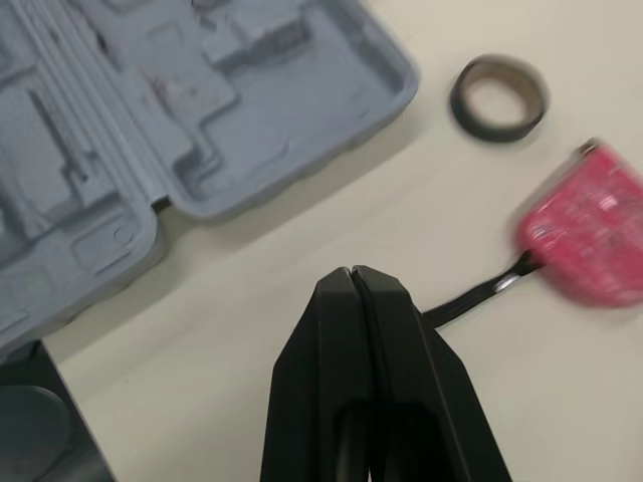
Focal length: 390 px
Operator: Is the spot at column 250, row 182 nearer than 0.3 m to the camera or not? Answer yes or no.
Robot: yes
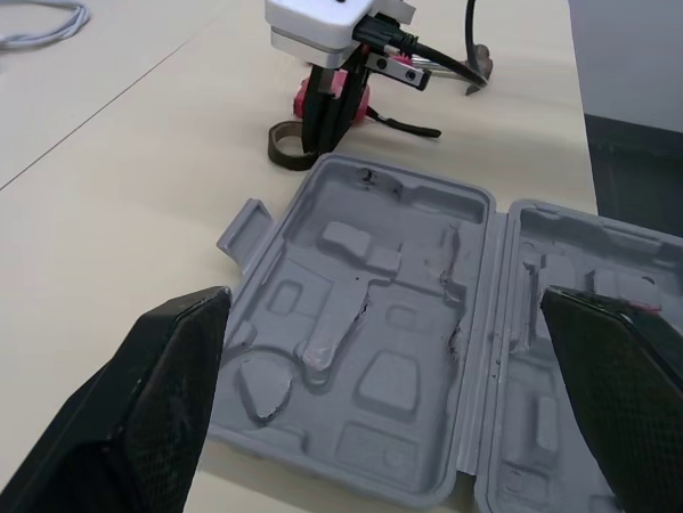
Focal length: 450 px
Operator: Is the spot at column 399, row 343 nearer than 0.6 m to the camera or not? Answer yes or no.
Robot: yes
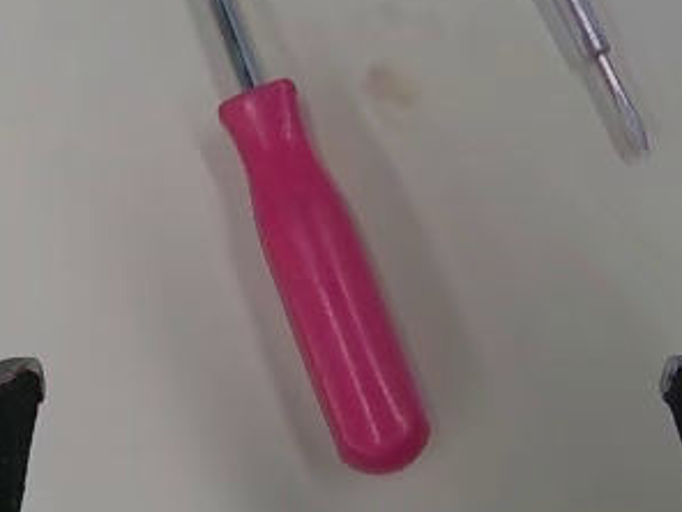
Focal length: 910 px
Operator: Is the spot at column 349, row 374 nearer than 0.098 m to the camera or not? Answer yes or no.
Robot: no
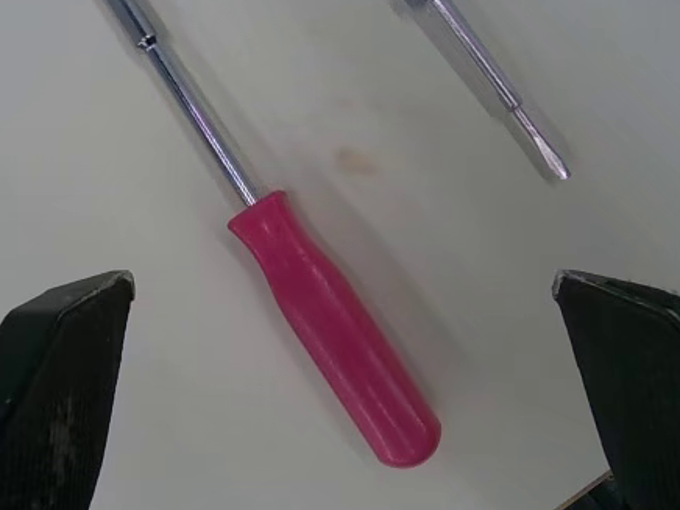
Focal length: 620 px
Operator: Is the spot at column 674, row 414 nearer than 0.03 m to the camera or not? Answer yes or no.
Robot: no
